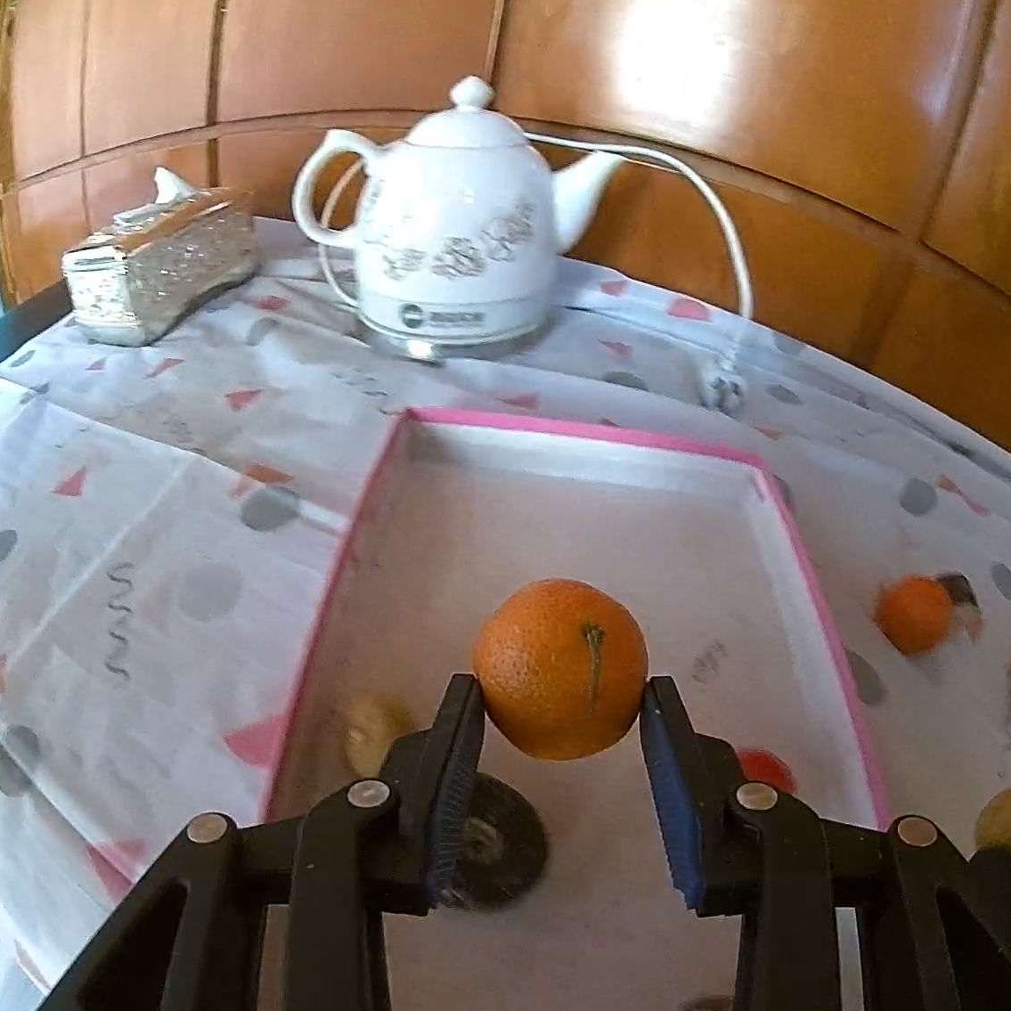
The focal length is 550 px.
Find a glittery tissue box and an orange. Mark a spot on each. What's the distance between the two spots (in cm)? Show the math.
Glittery tissue box: pixel (159, 273), depth ≈ 31.7 cm
Orange: pixel (560, 669), depth ≈ 10.6 cm
Difference across the image ≈ 40.9 cm
Depth difference = 31.7 - 10.6 = 21.1 cm
Total distance = sqrt(difference across the image^2 + depth difference^2) = sqrt(40.9^2 + 21.1^2) = 46.0 cm
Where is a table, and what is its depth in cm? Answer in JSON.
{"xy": [119, 549], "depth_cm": 20.1}
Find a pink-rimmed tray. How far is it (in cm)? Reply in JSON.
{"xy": [808, 591], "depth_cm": 21.5}
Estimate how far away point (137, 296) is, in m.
0.306
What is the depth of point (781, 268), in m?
0.401
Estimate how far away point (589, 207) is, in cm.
33.1
